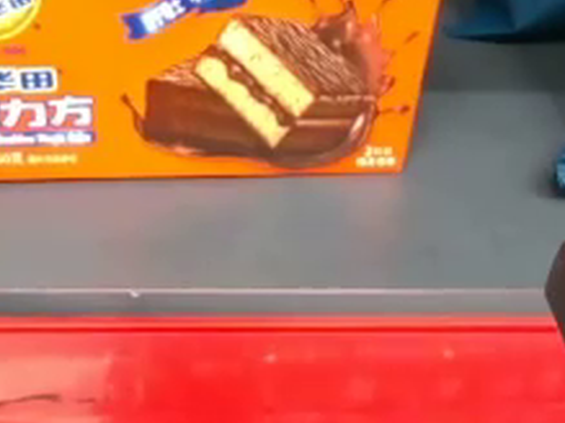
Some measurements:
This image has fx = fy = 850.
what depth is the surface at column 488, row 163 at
around 37.7 cm
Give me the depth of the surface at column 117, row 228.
around 32.0 cm
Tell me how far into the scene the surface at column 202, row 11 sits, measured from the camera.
around 31.8 cm
